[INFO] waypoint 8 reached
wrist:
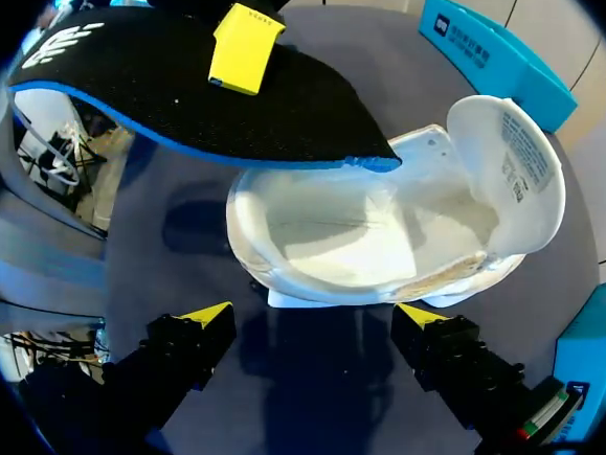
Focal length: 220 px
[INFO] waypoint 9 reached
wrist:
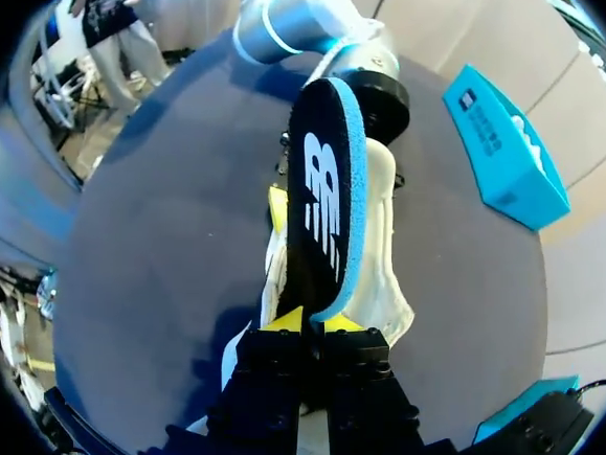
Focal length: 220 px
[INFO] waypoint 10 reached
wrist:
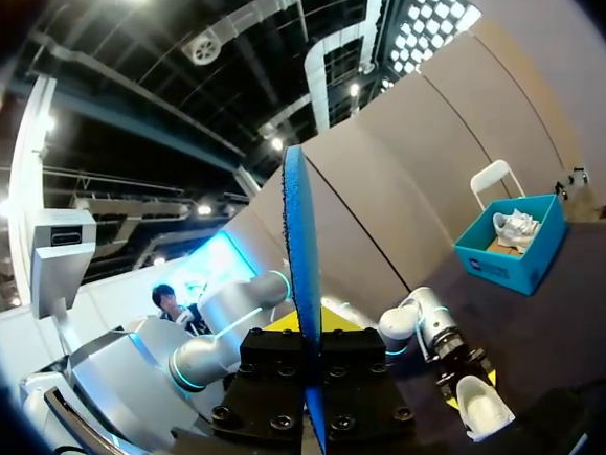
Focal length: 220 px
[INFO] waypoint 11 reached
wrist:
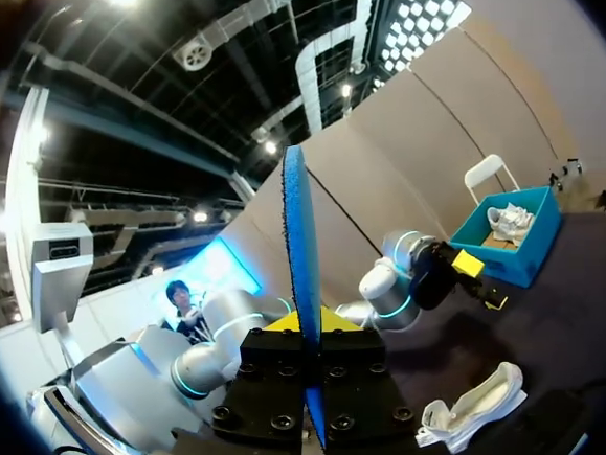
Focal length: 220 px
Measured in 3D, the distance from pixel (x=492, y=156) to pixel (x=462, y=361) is 173.4 cm.
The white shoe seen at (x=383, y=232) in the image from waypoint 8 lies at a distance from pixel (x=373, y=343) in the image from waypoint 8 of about 9.9 cm.
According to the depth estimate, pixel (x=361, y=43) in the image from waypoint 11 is 407.4 cm from the camera.
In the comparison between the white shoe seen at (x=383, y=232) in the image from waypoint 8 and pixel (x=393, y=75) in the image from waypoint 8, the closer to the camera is the white shoe seen at (x=383, y=232) in the image from waypoint 8.
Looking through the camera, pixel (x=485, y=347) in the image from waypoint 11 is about 35.2 cm away.
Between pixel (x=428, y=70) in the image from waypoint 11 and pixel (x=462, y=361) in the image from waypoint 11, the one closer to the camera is pixel (x=462, y=361) in the image from waypoint 11.
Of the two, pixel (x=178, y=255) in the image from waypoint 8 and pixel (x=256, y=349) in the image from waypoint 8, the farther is pixel (x=178, y=255) in the image from waypoint 8.
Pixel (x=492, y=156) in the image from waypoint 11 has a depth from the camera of 125.6 cm.
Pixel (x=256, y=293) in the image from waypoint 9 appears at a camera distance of 19.7 cm.
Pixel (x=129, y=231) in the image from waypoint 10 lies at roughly 442.7 cm from the camera.
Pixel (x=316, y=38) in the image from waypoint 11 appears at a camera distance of 344.3 cm.
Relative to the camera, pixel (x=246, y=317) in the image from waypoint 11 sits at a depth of 41.3 cm.
